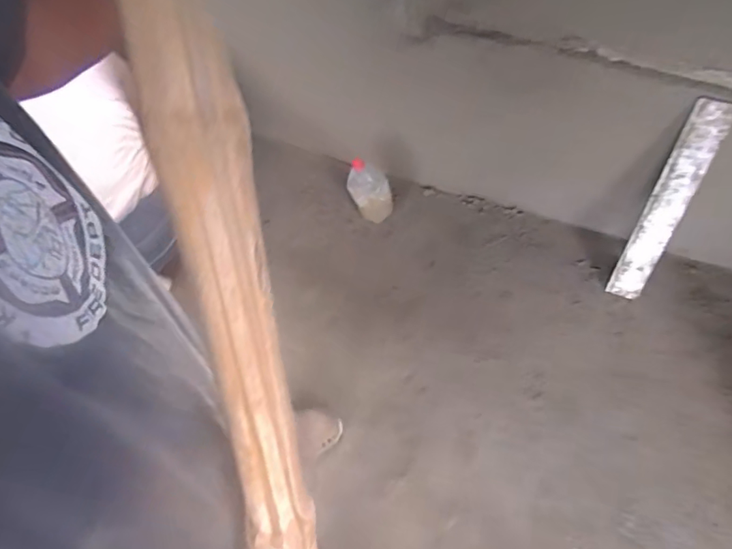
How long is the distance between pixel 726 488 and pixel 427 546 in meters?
0.699

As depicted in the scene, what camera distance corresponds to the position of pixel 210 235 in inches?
9.57

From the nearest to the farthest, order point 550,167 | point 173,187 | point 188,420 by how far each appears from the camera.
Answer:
point 173,187 → point 188,420 → point 550,167

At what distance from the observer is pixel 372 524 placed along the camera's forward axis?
1.247 metres

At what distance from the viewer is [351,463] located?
51.01 inches

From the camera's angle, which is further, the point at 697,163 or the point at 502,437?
the point at 502,437

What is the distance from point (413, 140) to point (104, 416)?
1.345 m

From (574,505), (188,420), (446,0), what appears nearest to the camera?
(188,420)

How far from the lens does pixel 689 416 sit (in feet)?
4.021

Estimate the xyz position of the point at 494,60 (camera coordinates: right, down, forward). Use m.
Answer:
(0.293, -0.486, 1.106)

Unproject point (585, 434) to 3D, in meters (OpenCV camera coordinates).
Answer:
(0.542, 0.392, 1.242)

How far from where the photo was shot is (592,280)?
1381 millimetres

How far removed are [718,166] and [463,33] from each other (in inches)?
25.64

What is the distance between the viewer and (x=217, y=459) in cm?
37.9

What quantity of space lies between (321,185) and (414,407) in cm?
75.1

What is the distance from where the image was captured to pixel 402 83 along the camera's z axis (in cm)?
132.0

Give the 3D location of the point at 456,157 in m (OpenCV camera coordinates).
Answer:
(0.272, -0.352, 1.488)

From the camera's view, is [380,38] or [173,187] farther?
[380,38]

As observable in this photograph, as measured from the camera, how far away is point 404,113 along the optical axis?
4.646 ft

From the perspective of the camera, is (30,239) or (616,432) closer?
(30,239)

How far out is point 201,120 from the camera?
219 millimetres

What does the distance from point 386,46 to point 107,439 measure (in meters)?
1.170

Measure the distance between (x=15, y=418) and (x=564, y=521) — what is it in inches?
49.09
